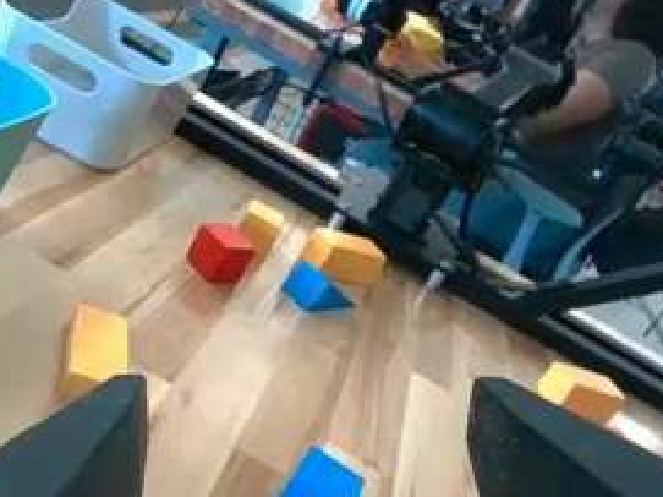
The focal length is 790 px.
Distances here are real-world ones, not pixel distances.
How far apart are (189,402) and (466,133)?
1.294 ft

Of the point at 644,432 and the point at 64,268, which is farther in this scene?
the point at 644,432

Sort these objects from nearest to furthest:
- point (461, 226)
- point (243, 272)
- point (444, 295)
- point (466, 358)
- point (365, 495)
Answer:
point (365, 495) < point (243, 272) < point (466, 358) < point (461, 226) < point (444, 295)

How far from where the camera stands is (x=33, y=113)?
1.364 ft

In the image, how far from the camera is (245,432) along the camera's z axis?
408 millimetres

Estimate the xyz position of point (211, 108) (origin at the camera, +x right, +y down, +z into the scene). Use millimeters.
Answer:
(-124, -142, 808)

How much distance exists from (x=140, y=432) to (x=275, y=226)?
50.6 cm

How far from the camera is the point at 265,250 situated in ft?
1.992

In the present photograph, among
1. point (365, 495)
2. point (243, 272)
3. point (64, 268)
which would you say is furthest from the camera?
point (243, 272)

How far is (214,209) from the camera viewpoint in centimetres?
64.3

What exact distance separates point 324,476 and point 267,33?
1377 mm

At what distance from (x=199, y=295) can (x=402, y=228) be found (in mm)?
299

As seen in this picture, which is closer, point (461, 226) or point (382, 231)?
point (461, 226)

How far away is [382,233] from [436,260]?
0.055 m

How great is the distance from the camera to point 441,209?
0.754 meters

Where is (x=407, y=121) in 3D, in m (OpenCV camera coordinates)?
(0.066, -0.113, 0.727)

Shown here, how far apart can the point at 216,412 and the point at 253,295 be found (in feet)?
0.487

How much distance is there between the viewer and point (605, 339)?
81.1 centimetres

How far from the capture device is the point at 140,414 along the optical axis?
98 mm

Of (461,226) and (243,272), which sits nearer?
(243,272)

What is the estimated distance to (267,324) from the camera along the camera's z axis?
0.523 m

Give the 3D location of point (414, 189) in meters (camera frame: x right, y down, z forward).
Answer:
(0.075, -0.054, 0.751)

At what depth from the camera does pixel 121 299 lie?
453 millimetres
